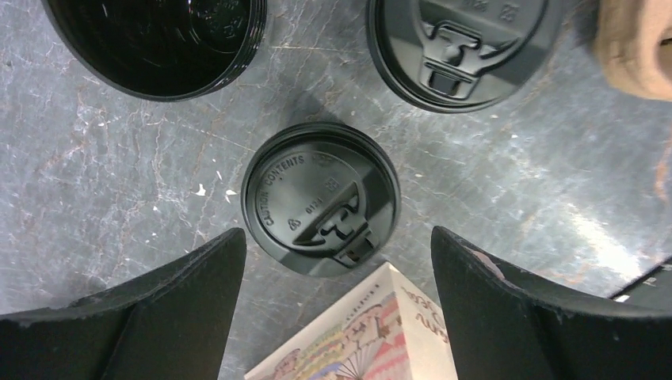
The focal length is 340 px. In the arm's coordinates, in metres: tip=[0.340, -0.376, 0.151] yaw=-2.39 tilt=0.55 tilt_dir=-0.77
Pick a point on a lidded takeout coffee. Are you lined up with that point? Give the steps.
Lidded takeout coffee: pixel (319, 207)
Spot straight below the gripper: (339, 204)
Gap right in the image ≈ -0.011 m
Gap up in the image ≈ -0.002 m
Image right, in the arm's axes = (cos(yaw), sin(yaw)) = (cos(-2.39), sin(-2.39)) = (-0.731, -0.683)
Image up, in the arm's axes = (-sin(yaw), cos(yaw)) = (0.683, -0.731)
Move = gap right · image right + gap up · image up = -0.011 · (-0.731, -0.683) + (-0.002) · (0.683, -0.731) = (0.007, 0.009) m
New position = tip + move = (0.340, -0.376) + (0.007, 0.009) = (0.347, -0.367) m
Length of the move = √(0.007² + 0.009²) = 0.011 m
Lined up (within 0.02 m)? 0.011 < 0.02, so yes
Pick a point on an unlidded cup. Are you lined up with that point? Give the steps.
Unlidded cup: pixel (154, 40)
Spot straight below the gripper: (339, 204)
Gap right in the image ≈ -0.101 m
Gap up in the image ≈ 0.084 m
Image right, in the arm's axes = (cos(yaw), sin(yaw)) = (cos(-2.39), sin(-2.39)) = (-0.731, -0.683)
Image up, in the arm's axes = (-sin(yaw), cos(yaw)) = (0.683, -0.731)
Move = gap right · image right + gap up · image up = -0.101 · (-0.731, -0.683) + 0.084 · (0.683, -0.731) = (0.131, 0.008) m
New position = tip + move = (0.340, -0.376) + (0.131, 0.008) = (0.471, -0.368) m
Length of the move = √(0.131² + 0.008²) = 0.131 m
Lined up (within 0.02 m)? 0.131 ≥ 0.02, so no
